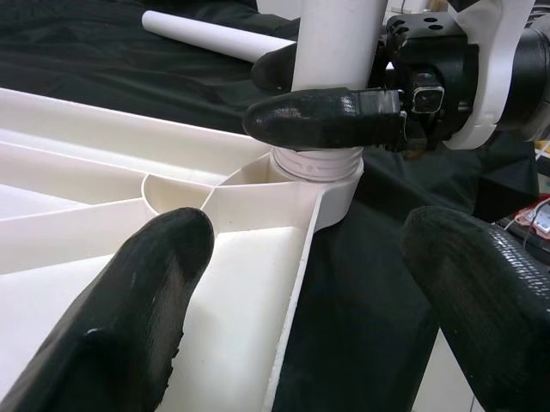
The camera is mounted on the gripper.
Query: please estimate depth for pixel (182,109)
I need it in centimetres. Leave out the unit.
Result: 34.2
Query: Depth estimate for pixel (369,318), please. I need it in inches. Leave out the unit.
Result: 7.5
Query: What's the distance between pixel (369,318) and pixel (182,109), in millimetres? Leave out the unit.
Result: 261
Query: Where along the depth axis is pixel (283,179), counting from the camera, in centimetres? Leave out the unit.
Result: 20.4
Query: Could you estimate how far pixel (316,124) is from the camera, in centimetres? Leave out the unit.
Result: 15.4
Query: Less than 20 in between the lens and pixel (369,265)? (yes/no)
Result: yes
